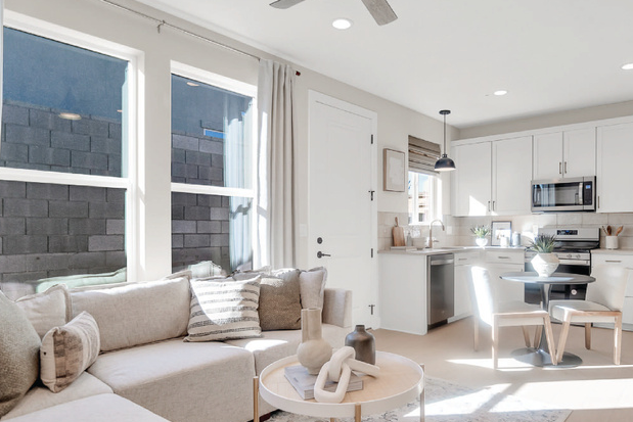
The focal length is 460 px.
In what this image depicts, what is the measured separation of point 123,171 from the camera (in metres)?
3.20

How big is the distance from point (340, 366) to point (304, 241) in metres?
2.28

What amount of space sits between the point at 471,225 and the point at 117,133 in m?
4.74

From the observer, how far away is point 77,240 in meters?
2.96

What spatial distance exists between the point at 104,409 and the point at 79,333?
0.48 meters

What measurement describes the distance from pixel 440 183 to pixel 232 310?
4022 millimetres

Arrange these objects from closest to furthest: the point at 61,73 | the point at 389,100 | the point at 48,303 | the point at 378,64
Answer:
the point at 48,303 < the point at 61,73 < the point at 378,64 < the point at 389,100

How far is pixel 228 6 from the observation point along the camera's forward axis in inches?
127

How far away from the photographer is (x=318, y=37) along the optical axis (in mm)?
3621

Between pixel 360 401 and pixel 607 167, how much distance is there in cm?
464

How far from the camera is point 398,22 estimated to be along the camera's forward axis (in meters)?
3.30

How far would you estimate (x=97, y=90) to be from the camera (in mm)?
3118

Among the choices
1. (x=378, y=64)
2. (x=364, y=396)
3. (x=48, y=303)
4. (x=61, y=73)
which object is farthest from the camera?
(x=378, y=64)

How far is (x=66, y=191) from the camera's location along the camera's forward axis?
2.94 m

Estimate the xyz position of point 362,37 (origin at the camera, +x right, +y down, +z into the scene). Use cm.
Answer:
(37, -134, 357)

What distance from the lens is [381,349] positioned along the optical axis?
414 cm

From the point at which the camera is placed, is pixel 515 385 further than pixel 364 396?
Yes

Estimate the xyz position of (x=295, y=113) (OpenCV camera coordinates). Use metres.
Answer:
(-0.17, -0.85, 4.12)

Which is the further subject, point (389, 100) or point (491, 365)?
point (389, 100)

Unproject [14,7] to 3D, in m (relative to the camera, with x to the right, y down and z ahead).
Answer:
(-1.62, -1.10, 2.71)

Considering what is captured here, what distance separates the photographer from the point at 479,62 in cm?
398

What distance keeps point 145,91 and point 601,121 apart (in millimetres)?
4741
